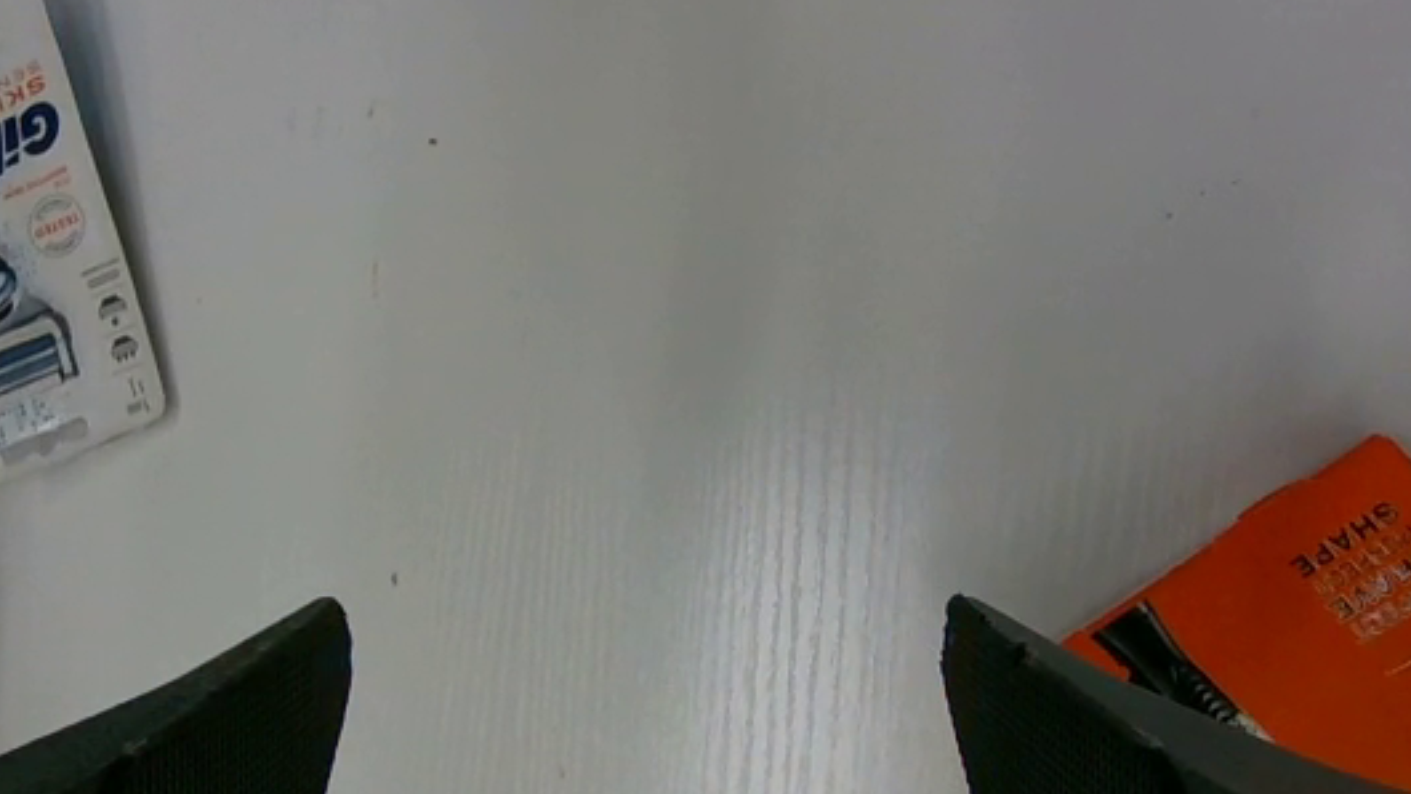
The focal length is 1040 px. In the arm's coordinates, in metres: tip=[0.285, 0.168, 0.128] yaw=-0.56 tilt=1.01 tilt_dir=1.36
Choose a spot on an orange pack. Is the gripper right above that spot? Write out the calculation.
Orange pack: pixel (1335, 627)
Going straight down, the gripper lands at: (880, 591)
Offset right in the image: about 0.093 m
Offset up in the image: about -0.005 m
Image right, in the arm's axes = (cos(yaw), sin(yaw)) = (cos(-0.56), sin(-0.56)) = (0.847, -0.531)
Image up, in the arm's axes = (-sin(yaw), cos(yaw)) = (0.531, 0.847)
Move = offset right * image right + offset up * image up = 0.093 * (0.847, -0.531) + (-0.005) * (0.531, 0.847) = (0.076, -0.054) m
Goal = tip + move = (0.285, 0.168) + (0.076, -0.054) = (0.361, 0.114) m
Length of the move = sqrt(0.076^2 + (-0.054)^2) = 0.093 m
Lined up (within 0.02 m)? 0.093 >= 0.02, so no
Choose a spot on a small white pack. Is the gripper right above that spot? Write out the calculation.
Small white pack: pixel (14, 334)
Going straight down, the gripper lands at: (880, 591)
Offset right in the image: about -0.333 m
Offset up in the image: about 0.095 m
Image right, in the arm's axes = (cos(yaw), sin(yaw)) = (cos(-0.56), sin(-0.56)) = (0.847, -0.531)
Image up, in the arm's axes = (-sin(yaw), cos(yaw)) = (0.531, 0.847)
Move = offset right * image right + offset up * image up = -0.333 * (0.847, -0.531) + 0.095 * (0.531, 0.847) = (-0.232, 0.257) m
Goal = tip + move = (0.285, 0.168) + (-0.232, 0.257) = (0.053, 0.425) m
Length of the move = sqrt((-0.232)^2 + 0.257^2) = 0.346 m
Lined up (within 0.02 m)? 0.346 >= 0.02, so no
